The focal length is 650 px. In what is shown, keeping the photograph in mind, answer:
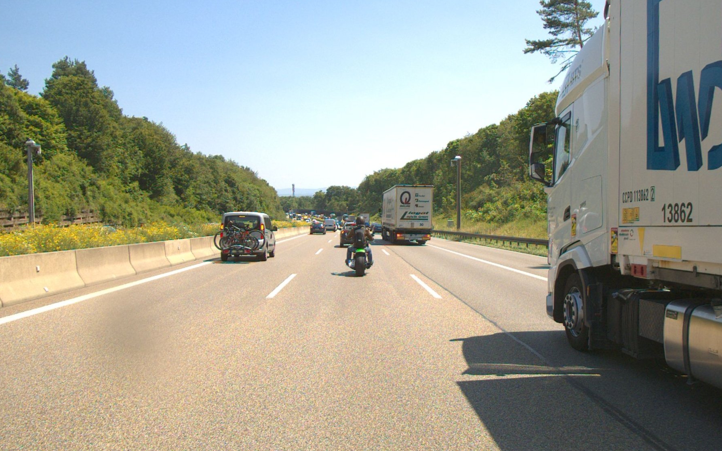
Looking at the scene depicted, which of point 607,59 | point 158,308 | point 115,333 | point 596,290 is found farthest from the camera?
point 158,308

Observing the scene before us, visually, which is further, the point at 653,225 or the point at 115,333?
the point at 115,333

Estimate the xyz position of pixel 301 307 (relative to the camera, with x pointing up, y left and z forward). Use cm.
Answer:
(-140, 107, 1178)

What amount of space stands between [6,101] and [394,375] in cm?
7371

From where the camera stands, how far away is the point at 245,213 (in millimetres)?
24215

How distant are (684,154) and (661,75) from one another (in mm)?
775

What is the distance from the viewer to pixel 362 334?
898 cm

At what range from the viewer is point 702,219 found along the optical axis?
16.7 ft

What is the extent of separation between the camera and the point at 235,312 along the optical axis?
36.6ft

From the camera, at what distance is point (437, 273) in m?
19.7

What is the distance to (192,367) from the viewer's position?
6.98m

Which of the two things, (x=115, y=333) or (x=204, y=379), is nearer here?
(x=204, y=379)

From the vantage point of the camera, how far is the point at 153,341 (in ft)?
27.5

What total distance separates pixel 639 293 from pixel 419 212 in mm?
37661

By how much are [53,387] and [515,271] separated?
56.7ft

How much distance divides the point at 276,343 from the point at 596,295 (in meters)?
3.95

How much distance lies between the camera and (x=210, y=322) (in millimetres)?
10057

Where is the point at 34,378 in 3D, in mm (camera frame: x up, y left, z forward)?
(-1445, 3224, 6484)

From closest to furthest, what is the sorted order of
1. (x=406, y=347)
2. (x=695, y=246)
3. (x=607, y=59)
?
1. (x=695, y=246)
2. (x=607, y=59)
3. (x=406, y=347)

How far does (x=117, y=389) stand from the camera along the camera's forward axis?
19.8ft

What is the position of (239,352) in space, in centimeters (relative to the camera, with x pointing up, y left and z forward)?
(-143, 143, 773)

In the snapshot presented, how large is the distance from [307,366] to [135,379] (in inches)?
67.9

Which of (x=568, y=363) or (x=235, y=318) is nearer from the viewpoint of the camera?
(x=568, y=363)
